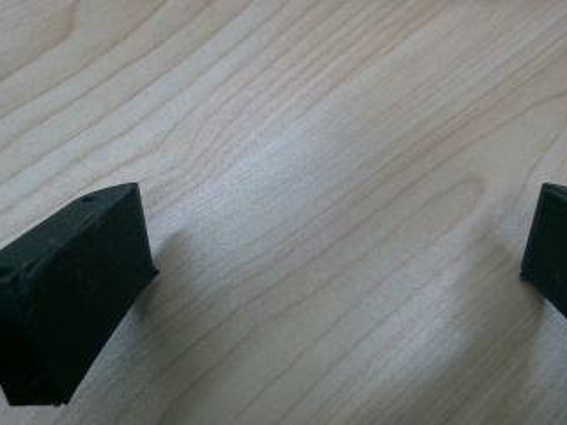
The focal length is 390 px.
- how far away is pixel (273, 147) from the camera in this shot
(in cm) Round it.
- 11 cm.
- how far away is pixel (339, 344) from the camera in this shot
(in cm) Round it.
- 9 cm.
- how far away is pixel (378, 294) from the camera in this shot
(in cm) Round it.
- 10 cm.
